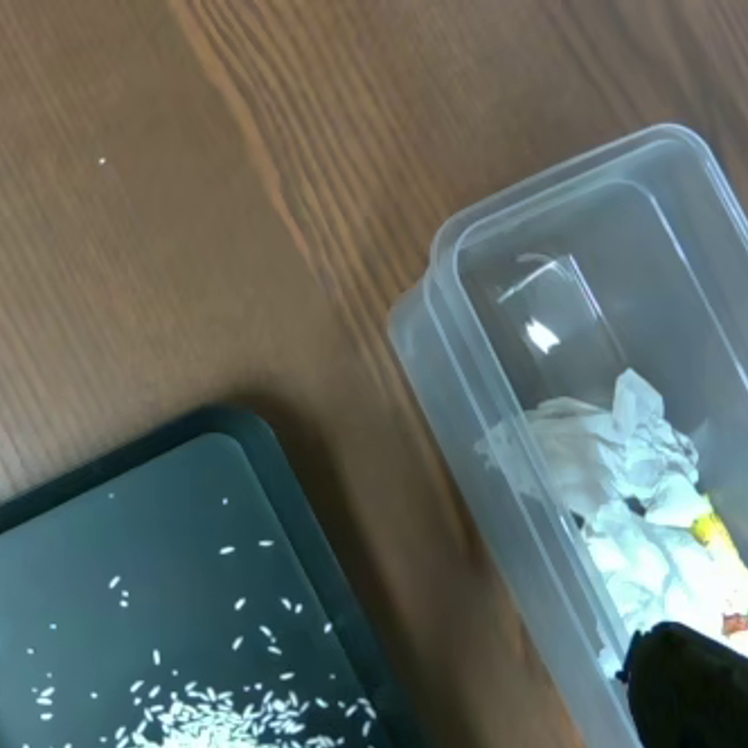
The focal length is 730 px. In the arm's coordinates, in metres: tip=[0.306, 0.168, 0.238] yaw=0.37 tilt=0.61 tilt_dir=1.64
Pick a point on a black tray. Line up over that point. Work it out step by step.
Black tray: at (34, 627)
Where the gripper would land: (168, 544)
Gap right in the picture ≈ -0.057 m
Gap up in the picture ≈ -0.036 m
Picture right, in the arm's axes = (cos(yaw), sin(yaw)) = (cos(0.37), sin(0.37)) = (0.932, 0.362)
Picture up, in the arm's axes = (-sin(yaw), cos(yaw)) = (-0.362, 0.932)
Move = gap right × picture right + gap up × picture up = -0.057 × (0.932, 0.362) + (-0.036) × (-0.362, 0.932) = (-0.040, -0.054) m
Target = tip + move = (0.306, 0.168) + (-0.040, -0.054) = (0.266, 0.114) m
Length of the move = √((-0.040)² + (-0.054)²) = 0.067 m
Lined up already (within 0.02 m)? 0.067 ≥ 0.02, so no
